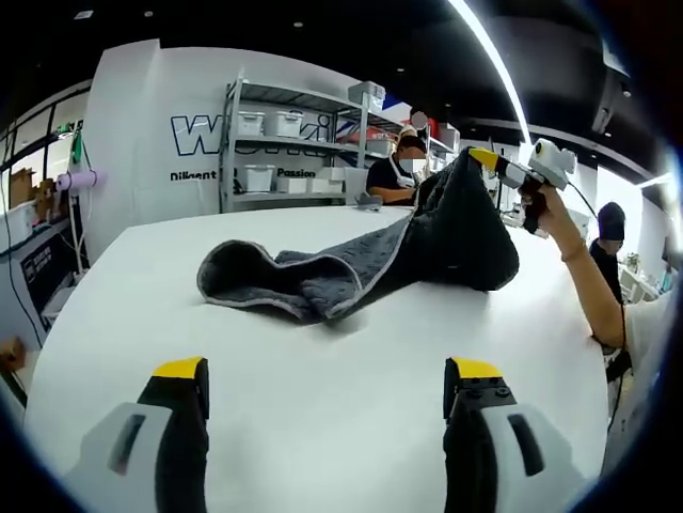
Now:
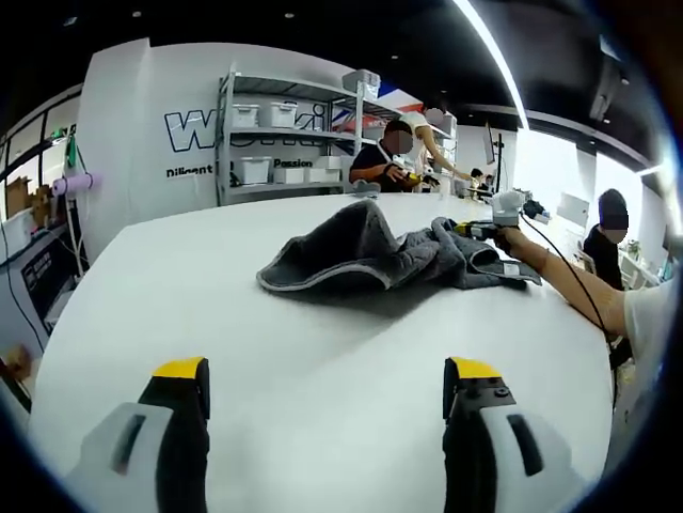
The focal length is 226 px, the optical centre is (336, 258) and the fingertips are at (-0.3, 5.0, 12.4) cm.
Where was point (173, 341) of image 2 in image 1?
[172, 344]
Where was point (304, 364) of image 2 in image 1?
[300, 369]
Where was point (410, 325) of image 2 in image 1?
[406, 327]
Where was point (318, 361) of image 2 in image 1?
[314, 365]
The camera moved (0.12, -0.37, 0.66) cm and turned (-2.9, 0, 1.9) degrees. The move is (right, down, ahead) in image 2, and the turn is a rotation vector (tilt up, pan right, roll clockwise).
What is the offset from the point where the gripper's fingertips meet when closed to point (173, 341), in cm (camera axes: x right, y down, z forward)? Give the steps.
Same point in image 1: (172, 344)
Lens distortion: too large to triangulate
Depth ≈ 17.9 cm
Right of the camera ≈ -17.0 cm
Down from the camera ≈ 8.7 cm
Offset = (right, down, depth) − fingertips = (-17.0, 8.7, 17.9) − (-0.3, 5.0, 12.4) = (-16.7, 3.7, 5.5) cm
Is that point where the fingertips would close? no
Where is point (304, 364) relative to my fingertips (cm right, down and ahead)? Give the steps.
Same point in image 1: (300, 369)
Lens distortion: small
With the camera's turn undone = (300, 369) rotated by (2.9, 0, -1.9) degrees = (304, 356)
Parallax in y = 356 − 364 = -8 px, too small to triangulate
Depth ≈ 18.1 cm
Right of the camera ≈ -2.8 cm
Down from the camera ≈ 9.3 cm
Offset = (right, down, depth) − fingertips = (-2.8, 9.3, 18.1) − (-0.3, 5.0, 12.4) = (-2.5, 4.3, 5.7) cm
Is that point where the fingertips would close? no
